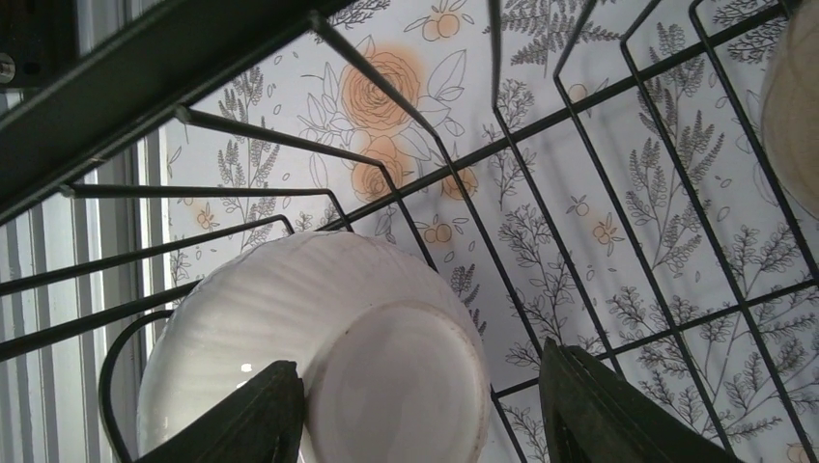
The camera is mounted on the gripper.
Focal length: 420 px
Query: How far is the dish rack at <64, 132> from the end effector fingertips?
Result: 0.083 metres
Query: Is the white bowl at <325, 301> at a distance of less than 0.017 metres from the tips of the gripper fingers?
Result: no
